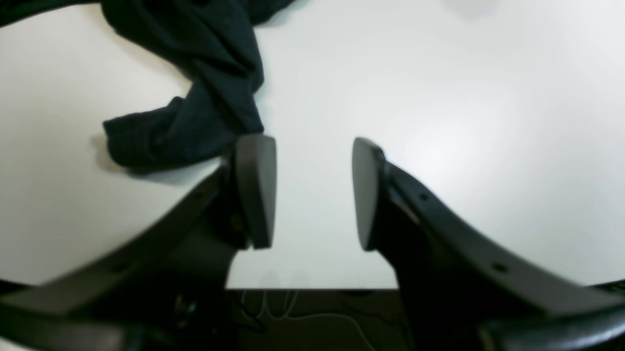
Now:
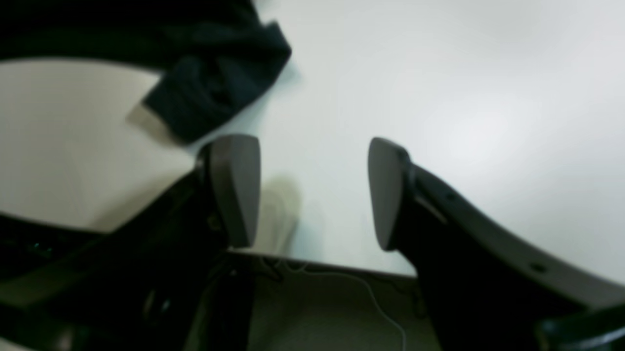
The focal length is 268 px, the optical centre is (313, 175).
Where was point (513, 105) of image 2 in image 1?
[408, 136]
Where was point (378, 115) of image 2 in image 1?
[298, 156]
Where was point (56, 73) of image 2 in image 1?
[21, 152]
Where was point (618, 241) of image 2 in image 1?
[511, 235]
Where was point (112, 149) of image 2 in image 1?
[70, 210]
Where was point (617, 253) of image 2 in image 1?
[513, 245]
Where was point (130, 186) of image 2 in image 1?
[86, 240]
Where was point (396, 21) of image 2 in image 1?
[307, 83]
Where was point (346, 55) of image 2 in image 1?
[269, 113]
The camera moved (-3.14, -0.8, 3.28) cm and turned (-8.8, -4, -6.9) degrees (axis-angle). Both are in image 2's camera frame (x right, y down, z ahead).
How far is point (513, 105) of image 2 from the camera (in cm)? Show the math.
In image 1: (408, 136)
Lens distortion: small
With the camera's turn undone = (408, 136) rotated by (8.8, 4, 6.9) degrees = (440, 105)
Parallax in x = 440 - 513 = -73 px
Pixels from centre = 440 - 313 = 127 px
Depth = (focal length · move right - pixels from centre · move ahead) / parallax = (268 · (-3.14) - 127 · 3.28) / (-73) = (-841.52 - 416.56) / (-73) = -1258.08 / (-73) = 17.2 cm
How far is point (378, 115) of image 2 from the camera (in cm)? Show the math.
In image 1: (298, 156)
Lens distortion: small
With the camera's turn undone = (298, 156) rotated by (8.8, 4, 6.9) degrees = (322, 113)
Parallax in x = 322 - 378 = -56 px
Pixels from centre = 322 - 313 = 9 px
Depth = (focal length · move right - pixels from centre · move ahead) / parallax = (268 · (-3.14) - 9 · 3.28) / (-56) = (-841.52 - 29.52) / (-56) = -871.04 / (-56) = 15.6 cm
